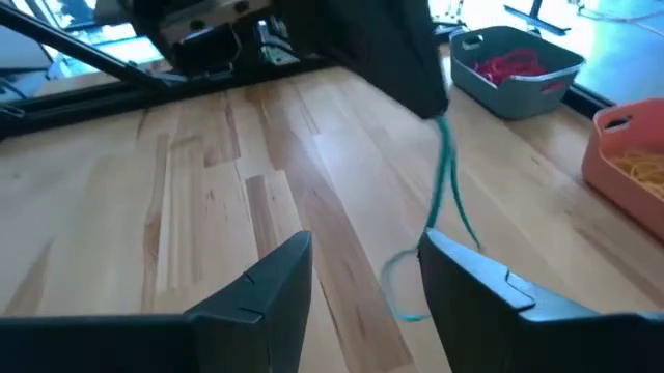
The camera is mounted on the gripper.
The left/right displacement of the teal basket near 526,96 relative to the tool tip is 20.2 cm to the right.
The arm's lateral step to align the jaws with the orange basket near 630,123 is 27.2 cm to the right.
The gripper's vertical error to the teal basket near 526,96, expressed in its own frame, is 1.9 cm up.
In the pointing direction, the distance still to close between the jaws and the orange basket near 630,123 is 23.0 cm.
